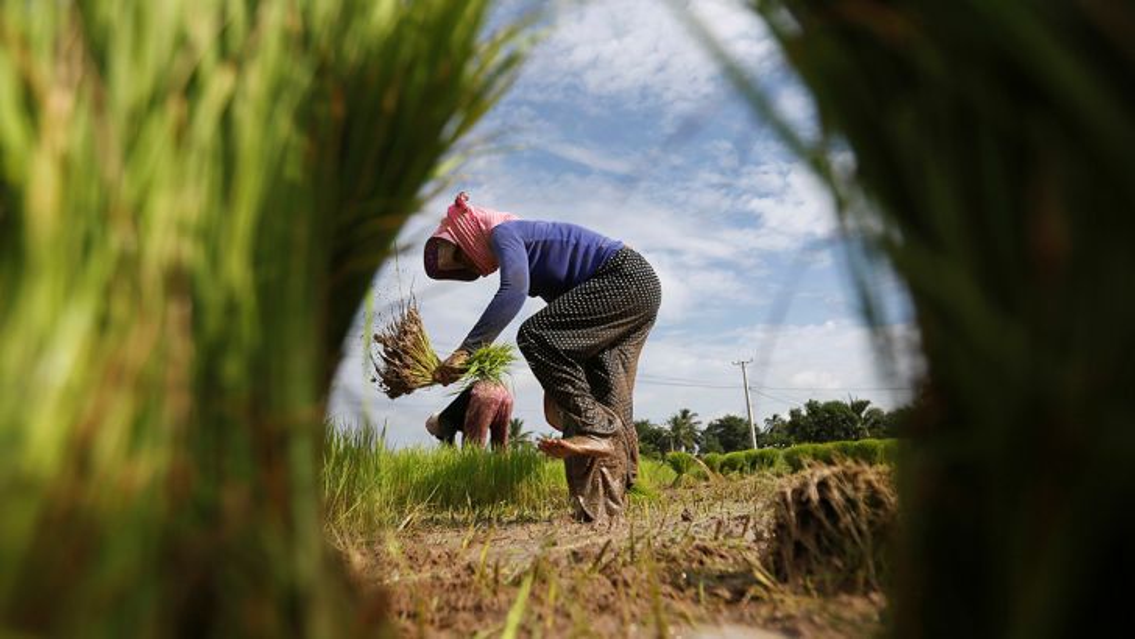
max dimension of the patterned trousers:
0.9 meters
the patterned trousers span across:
0.3 meters
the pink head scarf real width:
0.3 meters
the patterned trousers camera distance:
3.3 meters
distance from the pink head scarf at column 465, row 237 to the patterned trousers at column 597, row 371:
0.6 meters
